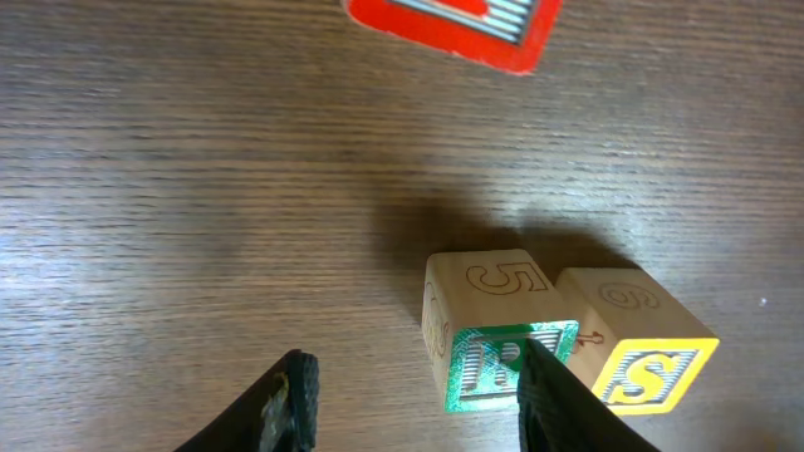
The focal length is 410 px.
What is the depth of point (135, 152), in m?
0.091
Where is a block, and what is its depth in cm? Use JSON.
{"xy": [495, 306], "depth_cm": 9.7}
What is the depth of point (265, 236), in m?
0.106
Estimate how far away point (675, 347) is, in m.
0.104
